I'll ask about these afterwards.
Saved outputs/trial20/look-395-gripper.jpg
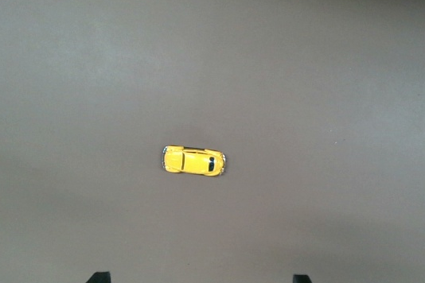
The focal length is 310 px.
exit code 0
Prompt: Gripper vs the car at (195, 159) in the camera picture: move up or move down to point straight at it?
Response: Up.

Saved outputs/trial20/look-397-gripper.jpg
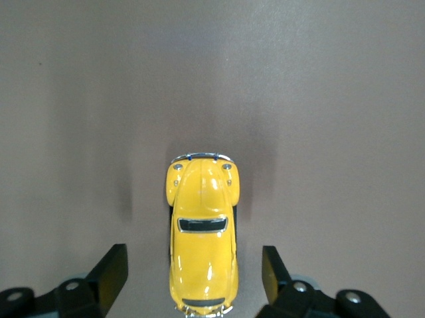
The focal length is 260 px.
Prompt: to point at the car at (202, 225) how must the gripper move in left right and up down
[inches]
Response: 0 inches right and 1 inch up.

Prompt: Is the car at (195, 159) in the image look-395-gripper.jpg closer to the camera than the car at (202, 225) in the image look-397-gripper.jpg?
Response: No.

